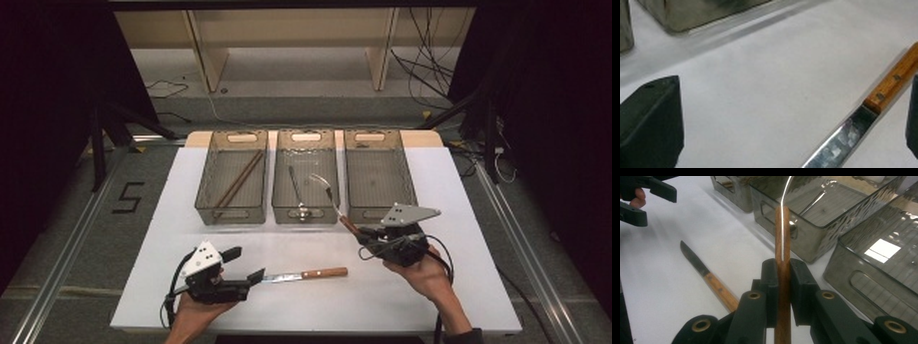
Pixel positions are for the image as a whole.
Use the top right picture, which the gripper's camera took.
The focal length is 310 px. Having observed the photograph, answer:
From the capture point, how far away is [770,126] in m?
0.186

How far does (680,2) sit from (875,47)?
162mm

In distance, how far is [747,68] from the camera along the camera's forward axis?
217 millimetres

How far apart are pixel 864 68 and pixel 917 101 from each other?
0.151 metres

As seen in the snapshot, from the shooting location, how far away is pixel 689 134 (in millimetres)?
173

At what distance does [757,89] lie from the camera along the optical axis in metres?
0.205

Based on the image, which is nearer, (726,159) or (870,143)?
(726,159)

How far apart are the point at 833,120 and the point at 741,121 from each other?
0.191 feet

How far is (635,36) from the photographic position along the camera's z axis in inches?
8.66

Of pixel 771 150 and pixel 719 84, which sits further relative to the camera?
pixel 719 84

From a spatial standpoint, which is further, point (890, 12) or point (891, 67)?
point (890, 12)

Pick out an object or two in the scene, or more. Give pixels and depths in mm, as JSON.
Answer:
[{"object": "knife", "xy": [847, 136], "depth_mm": 189}]

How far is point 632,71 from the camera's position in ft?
0.645

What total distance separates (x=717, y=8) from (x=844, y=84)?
0.111 meters

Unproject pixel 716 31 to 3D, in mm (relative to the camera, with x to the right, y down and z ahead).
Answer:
(-41, -40, 239)

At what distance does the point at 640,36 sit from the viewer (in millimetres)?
221

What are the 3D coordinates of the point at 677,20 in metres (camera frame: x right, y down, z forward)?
(-0.065, -0.045, 0.218)

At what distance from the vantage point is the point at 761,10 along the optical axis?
27.0cm
